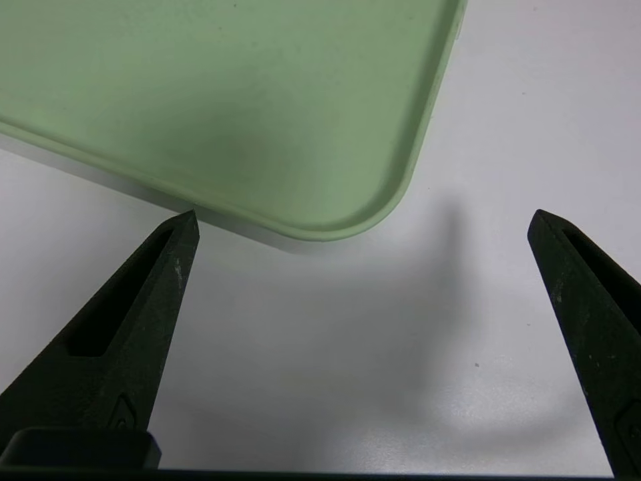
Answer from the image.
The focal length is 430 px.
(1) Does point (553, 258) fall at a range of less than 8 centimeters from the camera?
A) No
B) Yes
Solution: A)
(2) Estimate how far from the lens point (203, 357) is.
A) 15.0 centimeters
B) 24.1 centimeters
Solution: A)
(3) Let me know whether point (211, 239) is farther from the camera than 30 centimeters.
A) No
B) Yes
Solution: A)
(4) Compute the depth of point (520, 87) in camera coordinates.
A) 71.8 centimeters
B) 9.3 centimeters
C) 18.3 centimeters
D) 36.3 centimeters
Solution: C)
